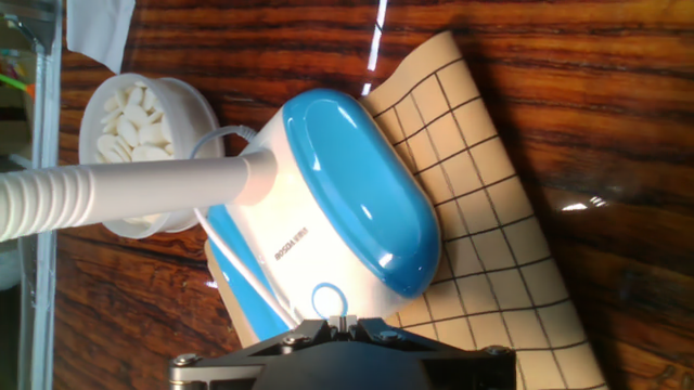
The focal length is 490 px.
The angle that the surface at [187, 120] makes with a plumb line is 9°.
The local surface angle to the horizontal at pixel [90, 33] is 16°.
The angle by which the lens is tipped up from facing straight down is 34°.
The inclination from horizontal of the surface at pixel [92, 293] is 0°.
